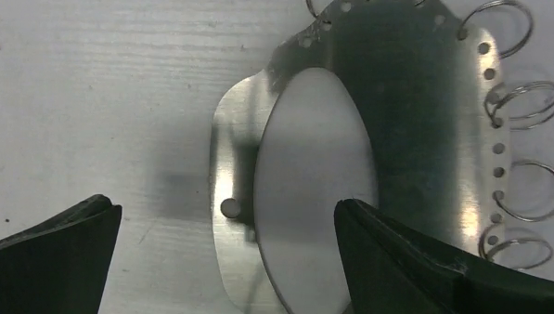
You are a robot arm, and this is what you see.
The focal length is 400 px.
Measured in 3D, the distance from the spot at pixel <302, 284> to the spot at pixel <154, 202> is 75 millimeters.
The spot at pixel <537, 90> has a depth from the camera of 161 millimeters.
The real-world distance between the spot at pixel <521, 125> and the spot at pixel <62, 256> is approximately 166 millimeters.
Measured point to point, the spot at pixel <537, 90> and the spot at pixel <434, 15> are 48 millimeters apart.
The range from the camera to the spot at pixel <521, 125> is 164 millimeters.
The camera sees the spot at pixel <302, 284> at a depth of 181 millimeters.
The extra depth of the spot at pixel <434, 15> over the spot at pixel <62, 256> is 60 millimeters.
